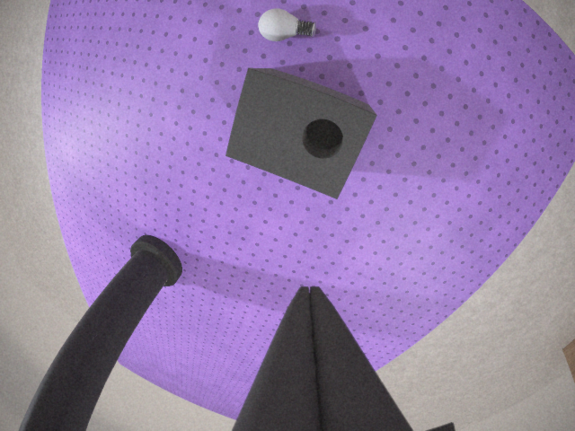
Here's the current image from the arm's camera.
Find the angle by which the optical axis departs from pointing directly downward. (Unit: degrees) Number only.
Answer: 34
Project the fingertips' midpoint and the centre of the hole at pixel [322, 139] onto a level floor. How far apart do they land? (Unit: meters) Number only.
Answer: 0.05
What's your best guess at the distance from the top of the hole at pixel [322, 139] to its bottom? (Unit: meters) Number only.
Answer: 0.02
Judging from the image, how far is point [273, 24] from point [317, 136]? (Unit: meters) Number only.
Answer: 0.10
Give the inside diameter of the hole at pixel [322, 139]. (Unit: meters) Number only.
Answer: 0.03
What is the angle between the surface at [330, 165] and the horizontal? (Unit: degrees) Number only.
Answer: 0
